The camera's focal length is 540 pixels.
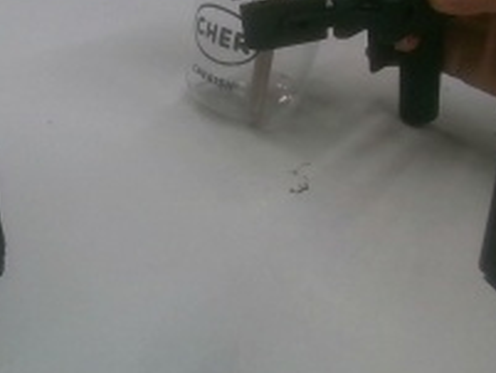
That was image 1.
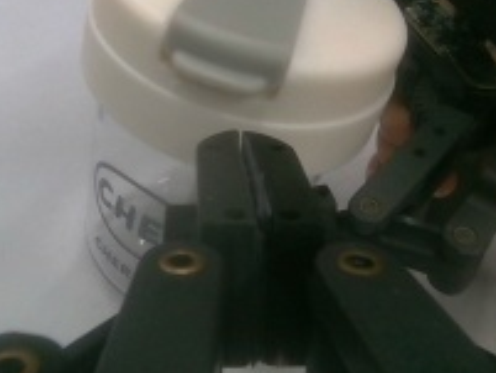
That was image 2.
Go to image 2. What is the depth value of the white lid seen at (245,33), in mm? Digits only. 108
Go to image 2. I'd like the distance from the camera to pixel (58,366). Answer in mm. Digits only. 58
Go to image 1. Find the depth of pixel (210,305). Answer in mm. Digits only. 196
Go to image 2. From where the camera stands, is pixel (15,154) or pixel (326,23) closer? pixel (326,23)
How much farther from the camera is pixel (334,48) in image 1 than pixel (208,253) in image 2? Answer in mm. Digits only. 361
